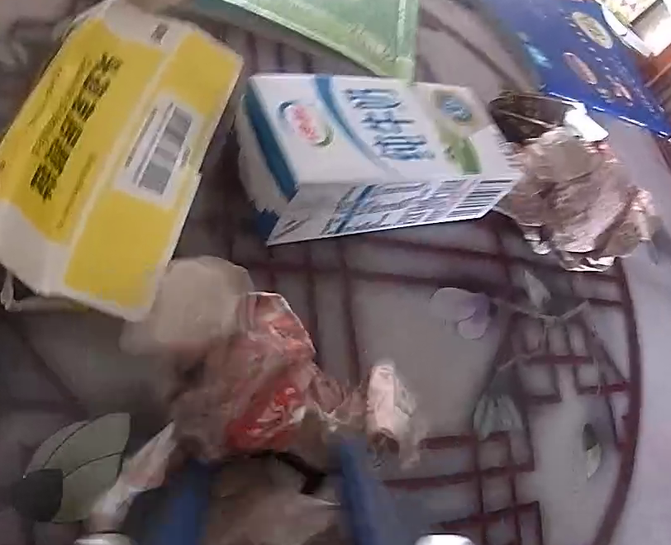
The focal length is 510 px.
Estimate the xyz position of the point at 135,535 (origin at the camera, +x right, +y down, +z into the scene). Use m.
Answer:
(-0.035, 0.046, 0.076)

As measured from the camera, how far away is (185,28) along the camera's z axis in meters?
0.172

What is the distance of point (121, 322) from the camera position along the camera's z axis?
0.486 ft

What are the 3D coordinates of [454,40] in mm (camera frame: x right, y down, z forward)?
(85, -161, 321)

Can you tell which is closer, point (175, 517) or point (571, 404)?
point (175, 517)

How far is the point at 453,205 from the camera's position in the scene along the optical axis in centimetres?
20.9

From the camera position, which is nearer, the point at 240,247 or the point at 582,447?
the point at 240,247

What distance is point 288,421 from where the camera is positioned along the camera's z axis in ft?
0.360

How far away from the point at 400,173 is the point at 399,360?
0.067 meters

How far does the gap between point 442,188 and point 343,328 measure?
0.065 m

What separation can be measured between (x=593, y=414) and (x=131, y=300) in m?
0.211

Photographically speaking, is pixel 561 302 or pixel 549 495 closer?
pixel 549 495

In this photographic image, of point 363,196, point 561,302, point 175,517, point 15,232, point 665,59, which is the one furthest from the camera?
point 665,59

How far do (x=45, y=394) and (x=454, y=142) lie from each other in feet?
0.560

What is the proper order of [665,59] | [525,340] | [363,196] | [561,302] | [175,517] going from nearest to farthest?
[175,517], [363,196], [525,340], [561,302], [665,59]

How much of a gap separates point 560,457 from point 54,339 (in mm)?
205

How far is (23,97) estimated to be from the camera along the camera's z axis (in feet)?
0.556

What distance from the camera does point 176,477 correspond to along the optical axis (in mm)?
97

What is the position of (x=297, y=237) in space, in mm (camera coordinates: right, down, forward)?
(-14, -13, 183)

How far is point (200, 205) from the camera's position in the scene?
0.179 metres

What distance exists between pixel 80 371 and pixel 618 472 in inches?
9.50

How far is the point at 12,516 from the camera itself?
108 mm

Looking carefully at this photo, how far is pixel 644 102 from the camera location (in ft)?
1.471
